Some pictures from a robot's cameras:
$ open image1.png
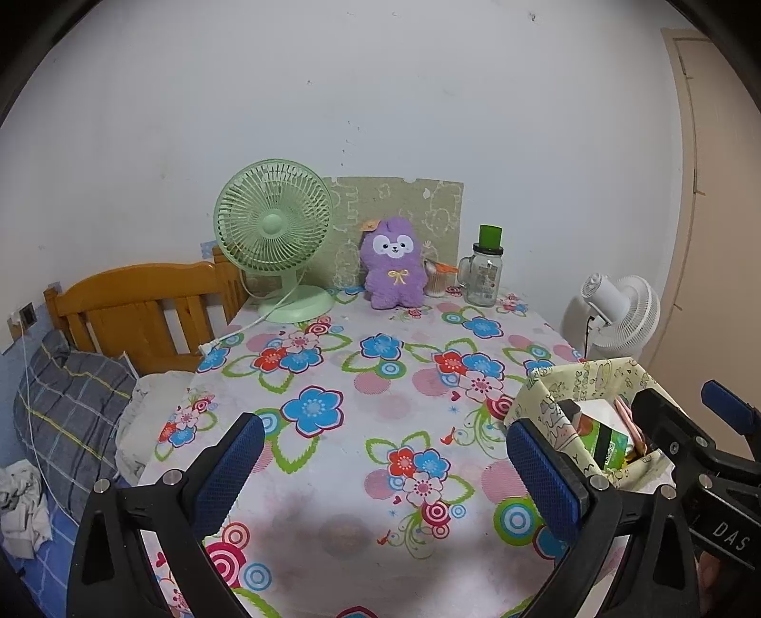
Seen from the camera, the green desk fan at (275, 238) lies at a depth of 17.8 inches.
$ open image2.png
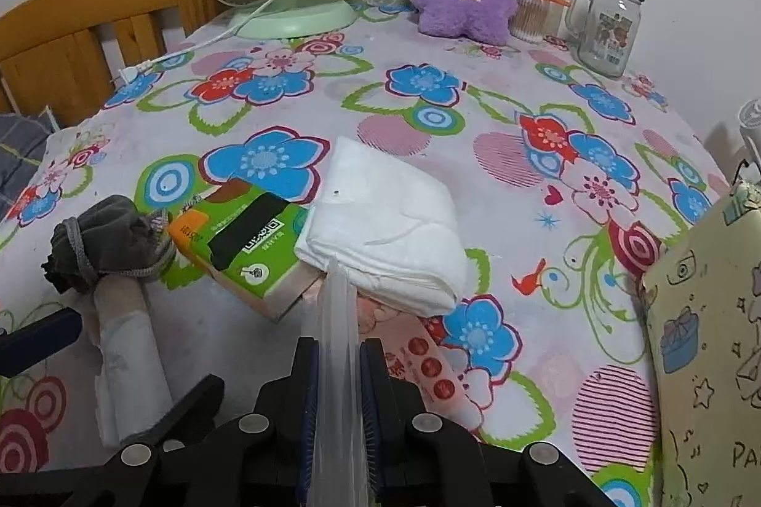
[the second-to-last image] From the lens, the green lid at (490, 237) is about 23.5 inches away.
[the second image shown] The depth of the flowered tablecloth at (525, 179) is 9.2 inches.
